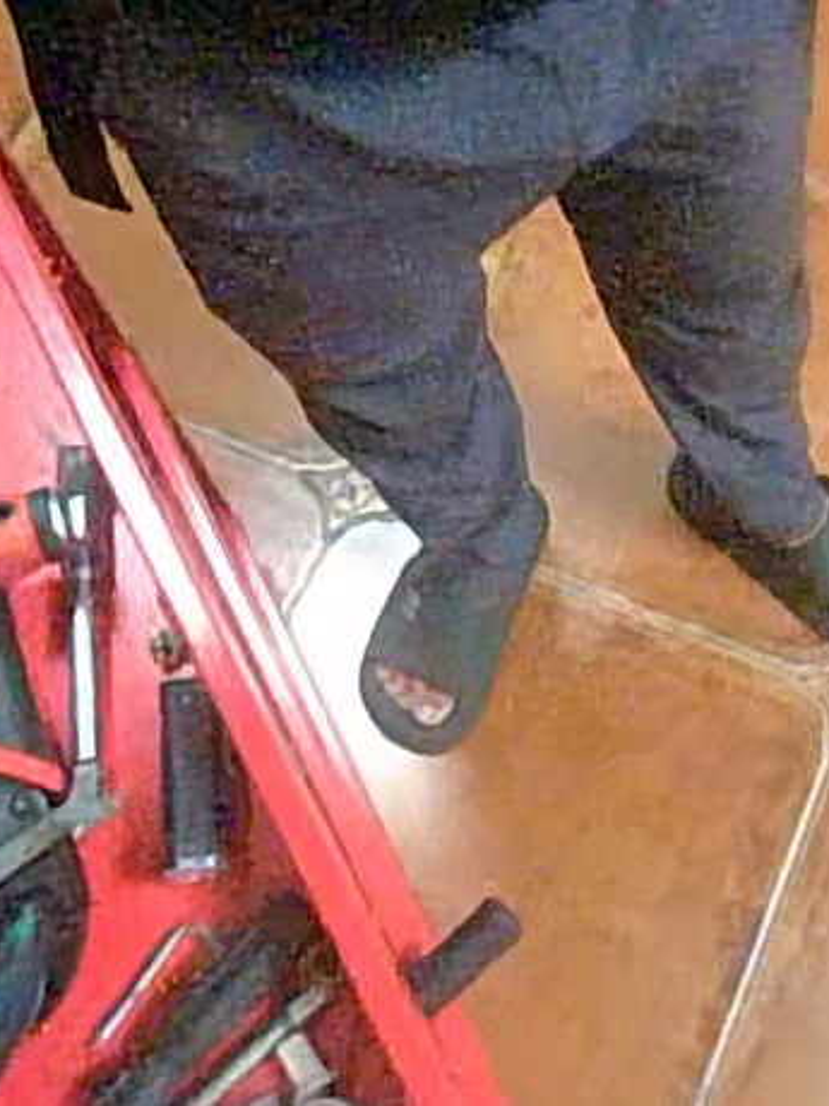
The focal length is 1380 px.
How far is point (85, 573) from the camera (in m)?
0.512
